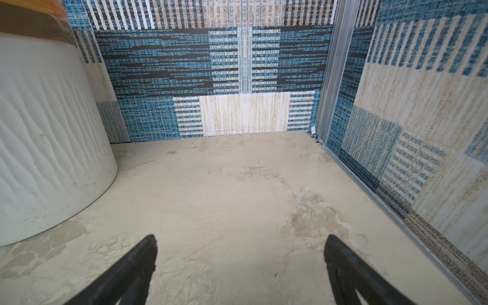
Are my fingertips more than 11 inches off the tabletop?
no
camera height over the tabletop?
8.5 inches
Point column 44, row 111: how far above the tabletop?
5.9 inches
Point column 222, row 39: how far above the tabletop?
8.7 inches
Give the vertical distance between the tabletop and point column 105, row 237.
0.0 inches
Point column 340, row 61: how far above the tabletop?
6.8 inches
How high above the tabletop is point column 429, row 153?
3.1 inches
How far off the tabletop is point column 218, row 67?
6.5 inches
